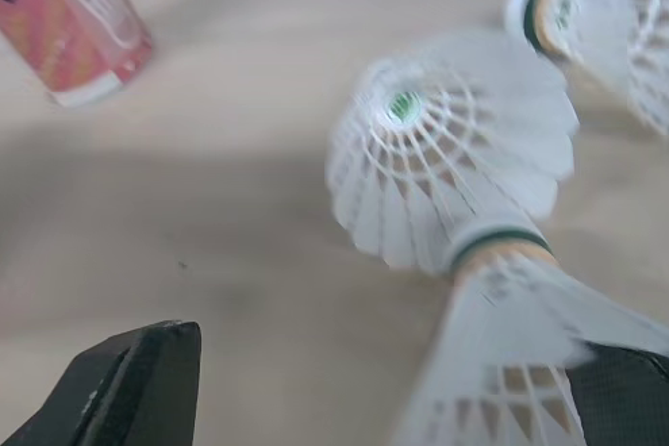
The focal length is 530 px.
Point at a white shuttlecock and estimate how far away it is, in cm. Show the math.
Location: (457, 127)
Edges: (334, 206), (565, 85)
Apparent size = sqrt((565 - 334)^2 + (206 - 85)^2) = 261 px
True size ≈ 7.1 cm
Depth = focal length * true size / apparent size = 530 * 7.1 / 261 = 14.4 cm
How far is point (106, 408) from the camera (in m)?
0.063
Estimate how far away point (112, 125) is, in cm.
26.1
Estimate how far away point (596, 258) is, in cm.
13.5
